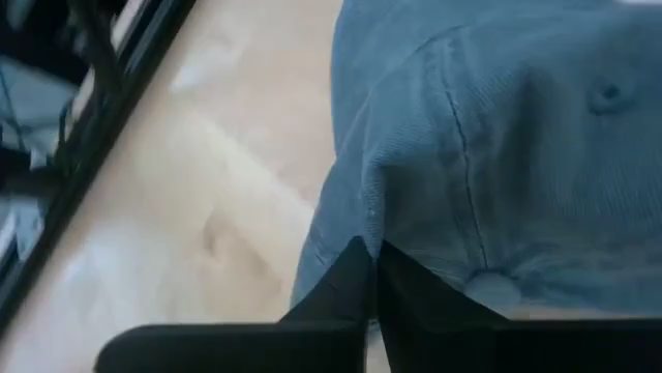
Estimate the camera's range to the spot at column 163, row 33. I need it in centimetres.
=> Approximately 36.8 cm.
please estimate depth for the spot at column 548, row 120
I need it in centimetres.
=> Approximately 11.9 cm.
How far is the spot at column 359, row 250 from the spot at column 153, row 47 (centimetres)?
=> Approximately 38.6 cm.
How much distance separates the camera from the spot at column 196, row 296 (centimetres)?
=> Approximately 24.5 cm.
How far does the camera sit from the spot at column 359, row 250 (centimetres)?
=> Approximately 9.4 cm.
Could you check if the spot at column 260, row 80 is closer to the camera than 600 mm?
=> Yes.
